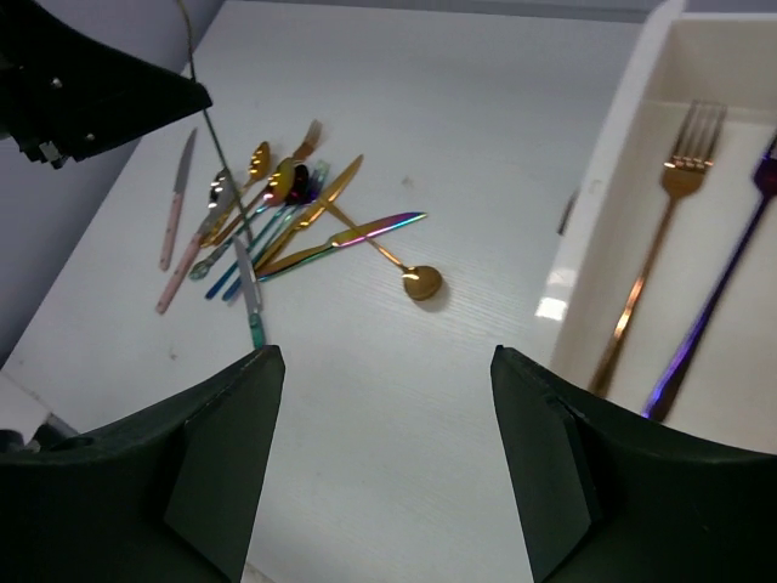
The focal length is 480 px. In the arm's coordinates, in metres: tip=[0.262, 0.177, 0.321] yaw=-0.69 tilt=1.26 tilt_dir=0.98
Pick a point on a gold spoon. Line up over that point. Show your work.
Gold spoon: at (423, 284)
Going straight down, the gripper lands at: (505, 441)
Offset right in the image ≈ -0.064 m
Offset up in the image ≈ 0.153 m
Image right, in the arm's axes = (cos(yaw), sin(yaw)) = (cos(-0.69), sin(-0.69)) = (0.771, -0.637)
Image up, in the arm's axes = (-sin(yaw), cos(yaw)) = (0.637, 0.771)
Move = offset right × image right + offset up × image up = -0.064 × (0.771, -0.637) + 0.153 × (0.637, 0.771) = (0.048, 0.159) m
Target = tip + move = (0.262, 0.177) + (0.048, 0.159) = (0.310, 0.336) m
Distance to move = √(0.048² + 0.159²) = 0.166 m
Already lined up (within 0.02 m)? 0.166 ≥ 0.02, so no
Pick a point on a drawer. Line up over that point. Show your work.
Drawer: at (607, 207)
Going straight down, the gripper lands at: (505, 441)
Offset right in the image ≈ 0.090 m
Offset up in the image ≈ 0.103 m
Image right, in the arm's axes = (cos(yaw), sin(yaw)) = (cos(-0.69), sin(-0.69)) = (0.771, -0.637)
Image up, in the arm's axes = (-sin(yaw), cos(yaw)) = (0.637, 0.771)
Move = offset right × image right + offset up × image up = 0.090 × (0.771, -0.637) + 0.103 × (0.637, 0.771) = (0.135, 0.022) m
Target = tip + move = (0.262, 0.177) + (0.135, 0.022) = (0.397, 0.199) m
Distance to move = √(0.135² + 0.022²) = 0.137 m
Already lined up (within 0.02 m)? 0.137 ≥ 0.02, so no
